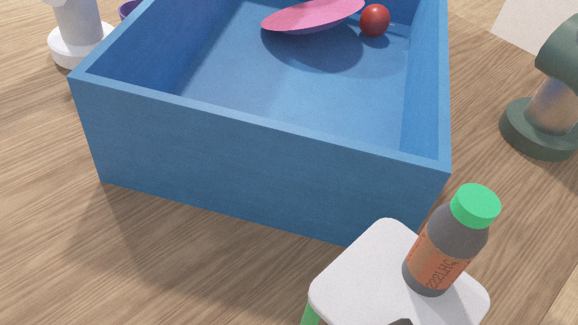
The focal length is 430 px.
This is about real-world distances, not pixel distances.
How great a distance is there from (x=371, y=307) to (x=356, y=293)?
16mm

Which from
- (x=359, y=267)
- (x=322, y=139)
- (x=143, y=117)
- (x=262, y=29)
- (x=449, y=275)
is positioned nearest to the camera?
(x=449, y=275)

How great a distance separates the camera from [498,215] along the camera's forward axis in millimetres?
611

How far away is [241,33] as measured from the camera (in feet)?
2.758

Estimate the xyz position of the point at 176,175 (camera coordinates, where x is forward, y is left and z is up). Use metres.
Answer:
(0.525, 0.136, -0.016)

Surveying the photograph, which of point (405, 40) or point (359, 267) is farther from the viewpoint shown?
point (405, 40)

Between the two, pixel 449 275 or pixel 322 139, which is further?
pixel 322 139

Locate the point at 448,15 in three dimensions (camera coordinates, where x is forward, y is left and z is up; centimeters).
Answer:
(99.4, -36.5, 33.6)

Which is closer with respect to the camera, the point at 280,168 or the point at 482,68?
the point at 280,168

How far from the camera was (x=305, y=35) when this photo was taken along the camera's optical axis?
34.00 inches

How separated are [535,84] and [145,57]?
0.721 metres

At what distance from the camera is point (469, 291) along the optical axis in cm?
36.9

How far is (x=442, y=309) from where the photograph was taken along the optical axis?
355mm

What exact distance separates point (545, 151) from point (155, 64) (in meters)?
0.608

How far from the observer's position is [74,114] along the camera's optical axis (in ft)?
2.129

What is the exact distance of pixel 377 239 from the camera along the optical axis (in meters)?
0.394

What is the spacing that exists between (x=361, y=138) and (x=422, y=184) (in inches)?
9.96

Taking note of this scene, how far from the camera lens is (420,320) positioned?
0.346 meters

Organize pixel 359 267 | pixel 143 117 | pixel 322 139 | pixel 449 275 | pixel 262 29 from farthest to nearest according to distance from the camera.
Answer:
pixel 262 29 → pixel 143 117 → pixel 322 139 → pixel 359 267 → pixel 449 275

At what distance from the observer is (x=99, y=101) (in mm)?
463

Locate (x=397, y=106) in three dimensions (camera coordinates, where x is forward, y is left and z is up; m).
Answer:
(0.745, -0.186, 0.096)

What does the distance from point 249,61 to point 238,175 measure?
0.348 metres

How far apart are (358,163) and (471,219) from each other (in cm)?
16.0
